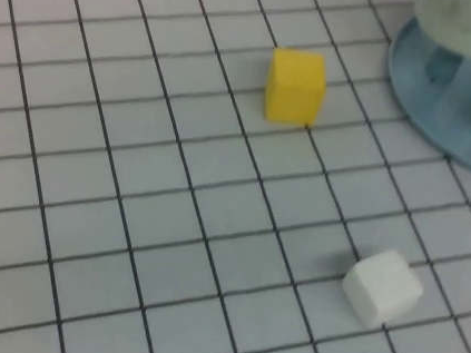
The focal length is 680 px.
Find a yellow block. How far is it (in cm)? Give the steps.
Location: (296, 76)
Edge pixels: (291, 122), (300, 50)
Size in pixels = sqrt((300 - 291)^2 + (122 - 50)^2) = 73 px
True size: about 5.5 cm
Depth = focal length * true size / size in pixels = 680 * 5.5 / 73 = 51.2 cm
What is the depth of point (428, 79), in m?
0.597
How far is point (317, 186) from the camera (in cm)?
51.7
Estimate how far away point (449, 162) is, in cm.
55.7
